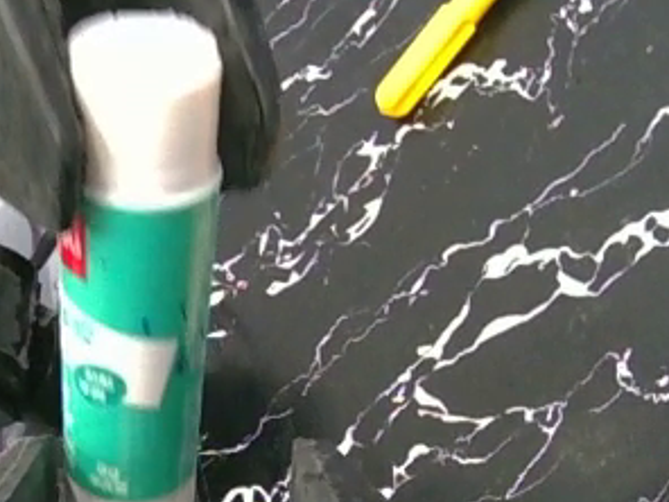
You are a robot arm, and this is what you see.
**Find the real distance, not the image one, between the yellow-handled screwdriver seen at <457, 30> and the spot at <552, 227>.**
122mm

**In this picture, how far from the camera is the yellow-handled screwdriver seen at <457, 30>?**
480mm

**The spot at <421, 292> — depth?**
439mm

